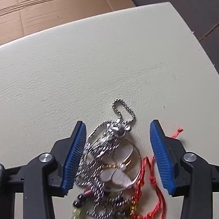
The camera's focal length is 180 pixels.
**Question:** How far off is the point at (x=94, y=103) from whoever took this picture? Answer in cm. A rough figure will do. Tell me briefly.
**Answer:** Close to 16 centimeters.

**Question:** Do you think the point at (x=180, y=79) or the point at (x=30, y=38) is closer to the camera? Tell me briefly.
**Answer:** the point at (x=30, y=38)

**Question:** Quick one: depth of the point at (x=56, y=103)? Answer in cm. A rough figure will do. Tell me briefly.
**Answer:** About 15 centimeters from the camera.

